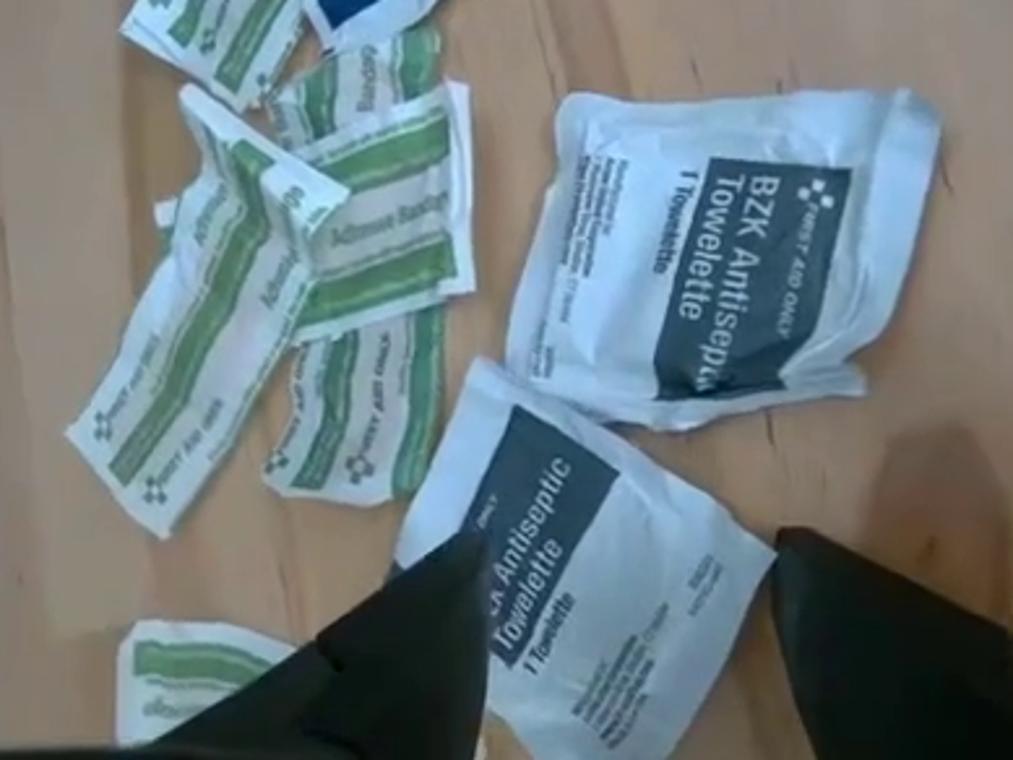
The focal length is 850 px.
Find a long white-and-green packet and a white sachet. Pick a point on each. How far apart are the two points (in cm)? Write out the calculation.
Long white-and-green packet: pixel (152, 433), depth: about 16.2 cm
White sachet: pixel (725, 235), depth: about 10.3 cm
Gap in the image plane: about 10.2 cm
Depth gap = 16.2 - 10.3 = 5.9 cm
Distance = sqrt(gap in the image plane^2 + depth gap^2) = sqrt(10.2^2 + 5.9^2) = 11.8 cm
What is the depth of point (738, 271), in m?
0.103
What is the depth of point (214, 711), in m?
0.062
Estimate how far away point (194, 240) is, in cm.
15.3
